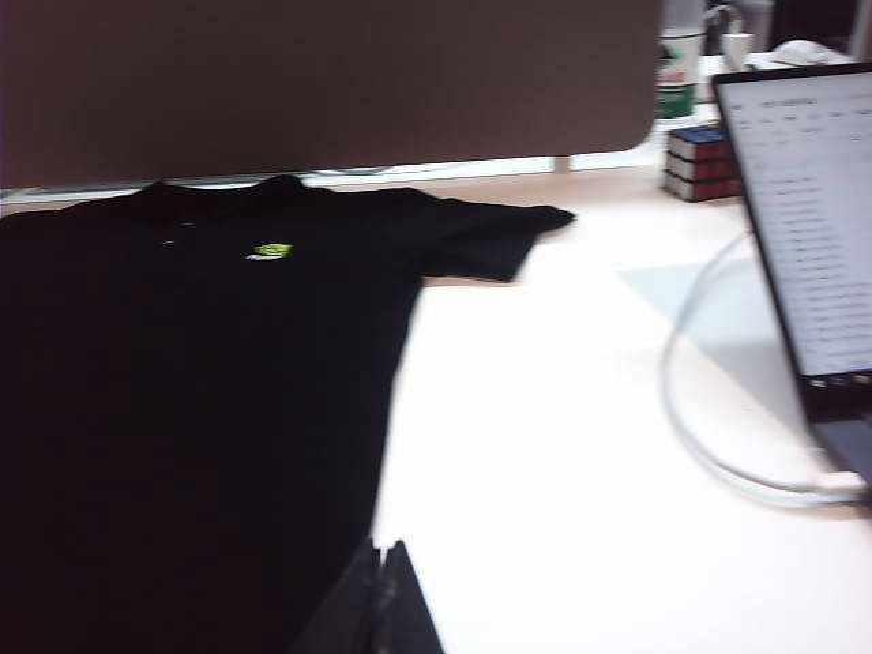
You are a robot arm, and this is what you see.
The open laptop at (803, 218), left or right of the fingertips, and how much? Roughly is fine. Don't use digits. right nineteen centimetres
What depth would a depth sensor at the camera report for the open laptop at (803, 218)? Roughly is fine. Don't use digits. thirty-two centimetres
